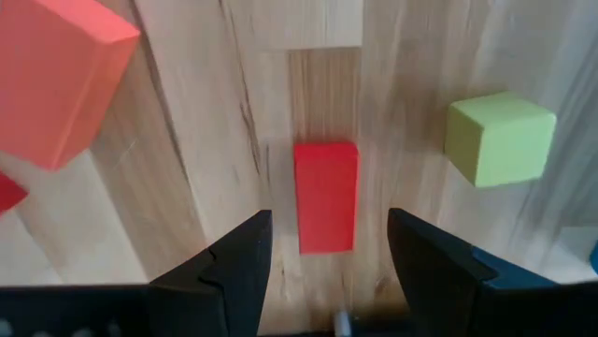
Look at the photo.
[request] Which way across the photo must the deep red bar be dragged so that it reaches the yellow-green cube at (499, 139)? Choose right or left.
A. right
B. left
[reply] A.
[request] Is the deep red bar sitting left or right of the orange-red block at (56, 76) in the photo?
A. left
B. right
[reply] B.
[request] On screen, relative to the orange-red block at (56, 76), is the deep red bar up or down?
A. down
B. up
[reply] A.
